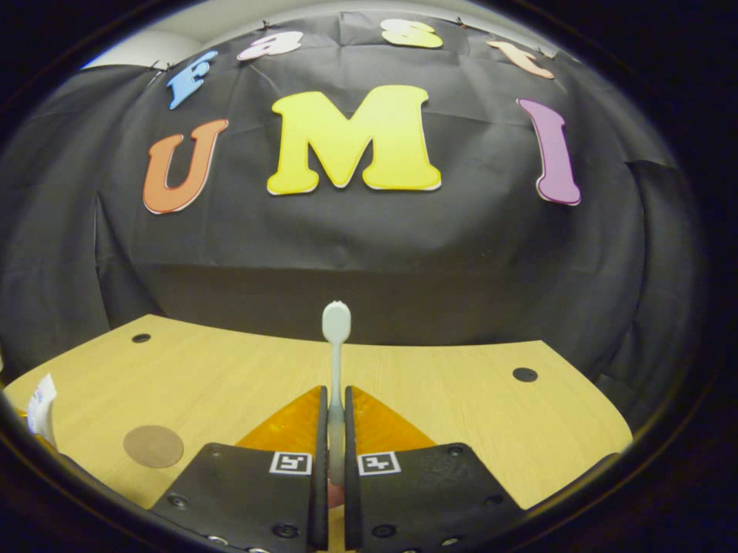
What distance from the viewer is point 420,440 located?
0.07 metres

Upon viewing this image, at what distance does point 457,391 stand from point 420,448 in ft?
1.12

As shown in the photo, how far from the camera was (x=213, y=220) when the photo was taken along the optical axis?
0.47 m

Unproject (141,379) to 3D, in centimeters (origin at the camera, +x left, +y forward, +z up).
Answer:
(39.4, 25.3, -21.0)

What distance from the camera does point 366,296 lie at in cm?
49.0

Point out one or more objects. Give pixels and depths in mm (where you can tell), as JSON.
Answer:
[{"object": "wooden desk", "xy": [455, 399], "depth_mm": 323}, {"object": "toothbrush", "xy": [336, 337], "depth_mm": 137}, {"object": "round brown coaster", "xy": [153, 446]}]

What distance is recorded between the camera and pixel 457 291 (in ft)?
1.57

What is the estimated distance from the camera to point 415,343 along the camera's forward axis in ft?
1.70

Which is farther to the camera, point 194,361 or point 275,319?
point 275,319

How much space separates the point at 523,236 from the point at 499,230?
63mm

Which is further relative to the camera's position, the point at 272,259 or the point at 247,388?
the point at 272,259

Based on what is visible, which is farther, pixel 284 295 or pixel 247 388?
pixel 284 295

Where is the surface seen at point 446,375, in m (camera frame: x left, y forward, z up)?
(-0.145, 0.394, -0.199)

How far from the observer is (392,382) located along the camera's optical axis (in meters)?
0.38

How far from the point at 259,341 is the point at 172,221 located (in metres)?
0.42

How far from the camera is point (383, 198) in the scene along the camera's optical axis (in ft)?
1.49

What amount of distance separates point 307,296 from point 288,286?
45 millimetres

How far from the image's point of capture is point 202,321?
520mm
